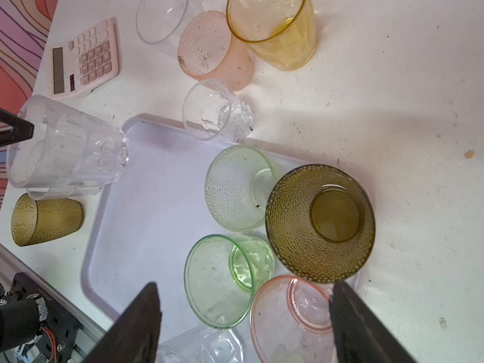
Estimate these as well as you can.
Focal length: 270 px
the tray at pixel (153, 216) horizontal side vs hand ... Left
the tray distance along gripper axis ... 9.5 inches
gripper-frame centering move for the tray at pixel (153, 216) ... Left: 4.8 inches / down: 6.8 inches
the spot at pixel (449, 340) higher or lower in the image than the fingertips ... Lower
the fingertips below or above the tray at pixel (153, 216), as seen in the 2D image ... Below
